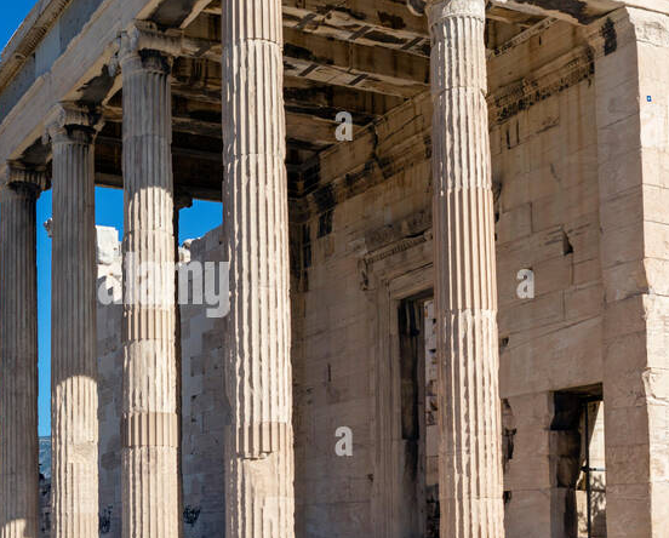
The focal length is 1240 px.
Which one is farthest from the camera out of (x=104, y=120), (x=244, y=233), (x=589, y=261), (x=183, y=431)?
(x=183, y=431)

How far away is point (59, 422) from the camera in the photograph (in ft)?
55.8

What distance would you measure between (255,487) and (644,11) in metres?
8.05

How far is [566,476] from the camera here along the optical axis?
1680 centimetres

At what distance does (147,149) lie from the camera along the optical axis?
49.6 ft

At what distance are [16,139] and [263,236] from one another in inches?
343

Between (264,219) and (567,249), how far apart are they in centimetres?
565

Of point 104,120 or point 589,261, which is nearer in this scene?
point 589,261

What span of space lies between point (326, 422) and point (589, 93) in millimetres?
7711

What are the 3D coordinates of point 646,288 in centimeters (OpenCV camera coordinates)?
(364, 25, 1532)

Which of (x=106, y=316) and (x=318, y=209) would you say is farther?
(x=106, y=316)

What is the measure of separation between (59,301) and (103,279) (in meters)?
14.4

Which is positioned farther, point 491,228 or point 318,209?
point 318,209

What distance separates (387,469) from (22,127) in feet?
26.3

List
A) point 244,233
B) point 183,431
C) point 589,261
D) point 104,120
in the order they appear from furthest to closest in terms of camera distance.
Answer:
point 183,431
point 104,120
point 589,261
point 244,233

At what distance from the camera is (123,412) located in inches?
577

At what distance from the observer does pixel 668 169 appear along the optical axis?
15862 millimetres

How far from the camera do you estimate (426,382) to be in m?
21.6

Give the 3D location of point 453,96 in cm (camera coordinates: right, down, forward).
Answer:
(129, -190, 1422)

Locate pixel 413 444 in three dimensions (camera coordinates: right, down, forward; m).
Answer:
(1.27, 2.83, 20.28)

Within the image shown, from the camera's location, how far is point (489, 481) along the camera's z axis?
1323 centimetres

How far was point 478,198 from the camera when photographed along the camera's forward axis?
45.9ft

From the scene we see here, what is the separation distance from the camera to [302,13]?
667 inches
